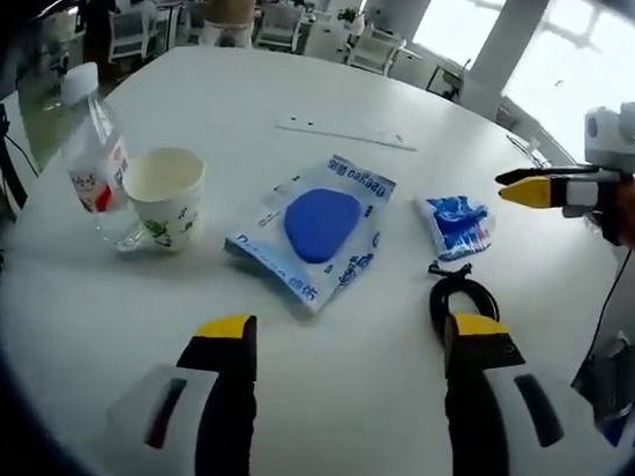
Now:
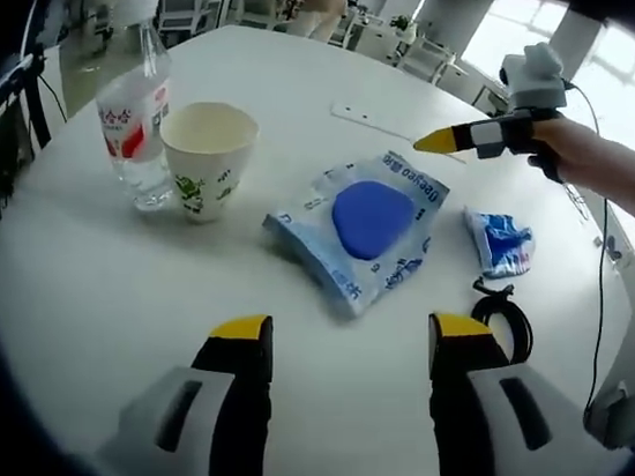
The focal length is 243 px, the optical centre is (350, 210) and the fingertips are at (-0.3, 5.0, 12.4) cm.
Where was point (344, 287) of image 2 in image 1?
[300, 291]
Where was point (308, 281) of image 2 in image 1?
[270, 290]
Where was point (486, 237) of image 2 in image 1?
[436, 222]
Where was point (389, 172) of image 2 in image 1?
[335, 176]
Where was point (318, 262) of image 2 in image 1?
[274, 274]
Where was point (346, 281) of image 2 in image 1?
[303, 285]
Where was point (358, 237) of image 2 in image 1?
[310, 243]
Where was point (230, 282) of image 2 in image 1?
[204, 301]
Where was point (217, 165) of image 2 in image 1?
[175, 205]
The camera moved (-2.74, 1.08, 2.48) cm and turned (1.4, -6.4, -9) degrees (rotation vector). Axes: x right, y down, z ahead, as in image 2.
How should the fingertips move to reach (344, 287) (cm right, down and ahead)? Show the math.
Same point in image 1: (300, 291)
Lens distortion: too large to triangulate
Depth by eye ~ 17.8 cm
Right of the camera ~ -0.5 cm
Down from the camera ~ 5.9 cm
Offset = (right, down, depth) - fingertips = (-0.5, 5.9, 17.8) - (-0.3, 5.0, 12.4) = (-0.2, 0.9, 5.4) cm
Would the fingertips close on that exact spot? no
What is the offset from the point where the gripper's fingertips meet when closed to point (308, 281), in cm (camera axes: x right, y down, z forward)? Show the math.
Same point in image 1: (270, 290)
Lens distortion: too large to triangulate
Depth by eye ~ 18.6 cm
Right of the camera ~ -3.3 cm
Down from the camera ~ 5.7 cm
Offset = (right, down, depth) - fingertips = (-3.3, 5.7, 18.6) - (-0.3, 5.0, 12.4) = (-3.0, 0.7, 6.2) cm
Would the fingertips close on that exact spot? no
